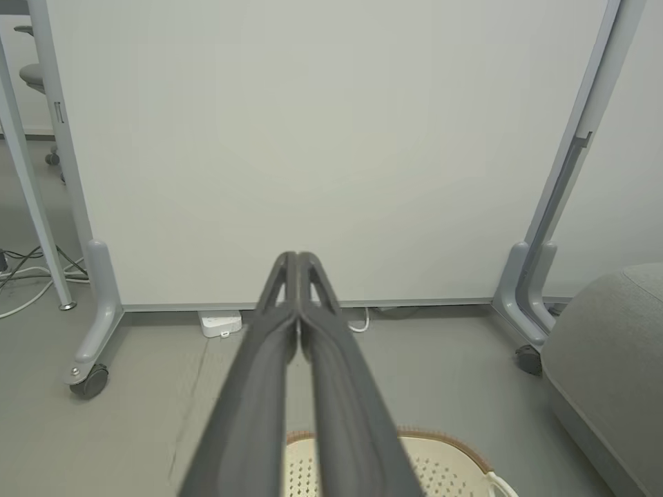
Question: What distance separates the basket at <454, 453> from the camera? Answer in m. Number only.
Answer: 0.458

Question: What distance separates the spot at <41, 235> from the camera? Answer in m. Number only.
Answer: 0.742

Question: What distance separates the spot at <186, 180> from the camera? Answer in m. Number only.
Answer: 0.625

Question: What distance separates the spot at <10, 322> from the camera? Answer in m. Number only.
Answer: 0.747

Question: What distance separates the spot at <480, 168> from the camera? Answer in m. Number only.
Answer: 0.716

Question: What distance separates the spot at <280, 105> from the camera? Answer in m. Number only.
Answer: 0.591

